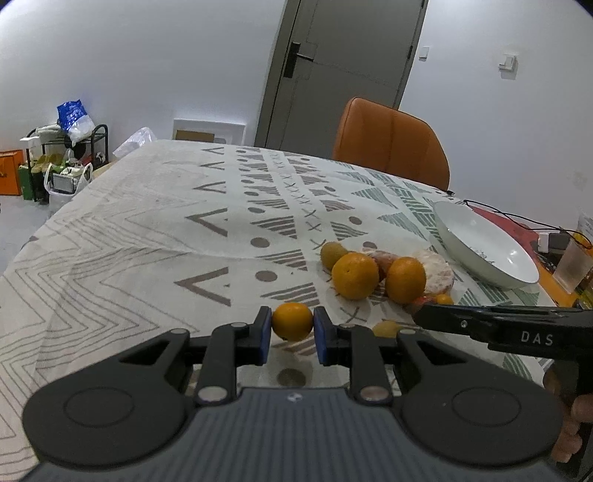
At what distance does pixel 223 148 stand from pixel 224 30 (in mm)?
1329

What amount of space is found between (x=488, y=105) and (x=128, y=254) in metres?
1.42

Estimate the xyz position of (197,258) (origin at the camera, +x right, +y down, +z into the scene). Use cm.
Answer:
(-8.2, 1.0, 22.4)

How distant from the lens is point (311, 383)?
155 millimetres

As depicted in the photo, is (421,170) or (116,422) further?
(421,170)

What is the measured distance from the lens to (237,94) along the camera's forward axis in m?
1.47

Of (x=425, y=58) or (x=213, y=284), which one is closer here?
(x=213, y=284)

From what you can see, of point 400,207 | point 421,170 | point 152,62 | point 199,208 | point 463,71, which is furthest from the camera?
point 152,62

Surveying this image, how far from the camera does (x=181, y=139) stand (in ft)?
4.95

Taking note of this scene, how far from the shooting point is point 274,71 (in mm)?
1412

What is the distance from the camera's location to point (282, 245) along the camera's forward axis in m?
0.27

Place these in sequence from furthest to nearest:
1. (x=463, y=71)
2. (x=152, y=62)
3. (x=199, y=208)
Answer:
(x=152, y=62), (x=463, y=71), (x=199, y=208)

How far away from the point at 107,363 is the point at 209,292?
5.43 inches

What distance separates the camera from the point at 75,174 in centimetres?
114.5

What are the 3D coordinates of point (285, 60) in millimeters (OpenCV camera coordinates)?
(-50, -1124, 1379)

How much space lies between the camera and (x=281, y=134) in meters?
1.66

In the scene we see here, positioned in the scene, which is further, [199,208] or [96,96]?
[96,96]

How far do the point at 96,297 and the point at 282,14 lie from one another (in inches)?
69.02

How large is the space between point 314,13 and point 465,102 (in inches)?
40.01

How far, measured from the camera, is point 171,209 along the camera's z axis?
26.9 cm

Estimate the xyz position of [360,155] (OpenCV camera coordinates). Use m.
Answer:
(0.196, -0.272, 0.770)

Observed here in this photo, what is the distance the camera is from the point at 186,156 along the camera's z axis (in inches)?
16.47

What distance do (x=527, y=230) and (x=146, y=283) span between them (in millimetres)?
997
